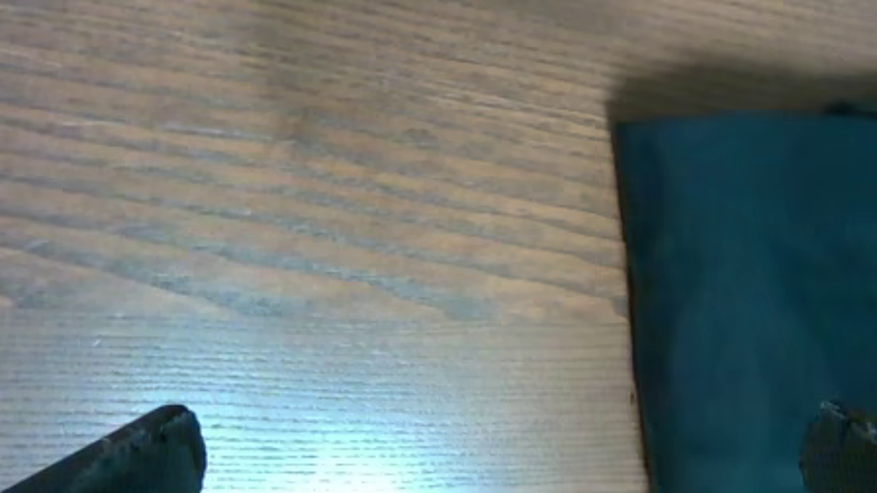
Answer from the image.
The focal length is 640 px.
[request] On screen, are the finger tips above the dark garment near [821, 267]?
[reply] no
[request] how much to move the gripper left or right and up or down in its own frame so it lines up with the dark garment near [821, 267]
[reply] 15.9 centimetres right, 9.3 centimetres down
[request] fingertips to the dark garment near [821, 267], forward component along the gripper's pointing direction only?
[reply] 20.5 centimetres
